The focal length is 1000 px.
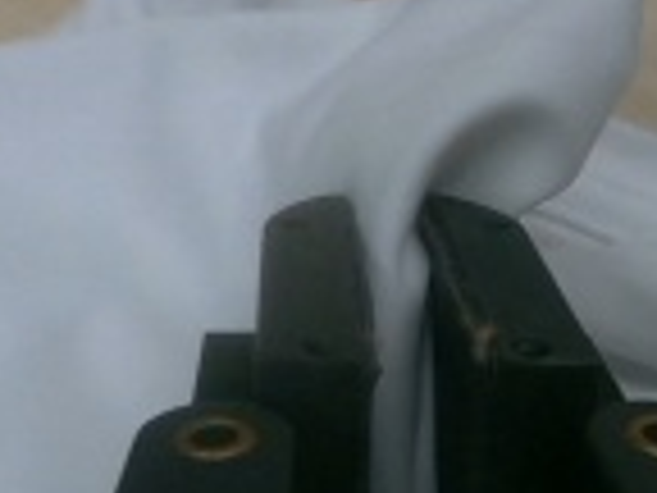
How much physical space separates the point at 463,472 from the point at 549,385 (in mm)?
10

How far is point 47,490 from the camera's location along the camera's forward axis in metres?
0.114

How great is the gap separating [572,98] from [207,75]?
61 mm

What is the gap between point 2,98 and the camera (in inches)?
6.23

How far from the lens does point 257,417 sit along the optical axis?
0.074 meters

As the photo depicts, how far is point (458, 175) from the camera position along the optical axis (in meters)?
0.111

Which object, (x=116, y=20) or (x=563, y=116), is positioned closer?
(x=563, y=116)

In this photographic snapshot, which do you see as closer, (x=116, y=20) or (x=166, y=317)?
(x=166, y=317)

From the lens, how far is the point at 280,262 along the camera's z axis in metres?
0.091

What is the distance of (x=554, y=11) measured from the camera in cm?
12.2

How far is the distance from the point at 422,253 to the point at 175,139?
0.059m

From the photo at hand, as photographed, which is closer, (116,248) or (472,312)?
(472,312)

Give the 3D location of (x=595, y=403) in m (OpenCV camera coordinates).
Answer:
(0.020, 0.012, 0.077)

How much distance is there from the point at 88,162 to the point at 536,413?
3.65 inches

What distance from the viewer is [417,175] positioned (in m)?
0.106

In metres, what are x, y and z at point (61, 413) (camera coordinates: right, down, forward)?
(-0.033, 0.020, 0.121)

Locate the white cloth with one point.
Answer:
(15, 235)

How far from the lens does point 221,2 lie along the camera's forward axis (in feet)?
0.521
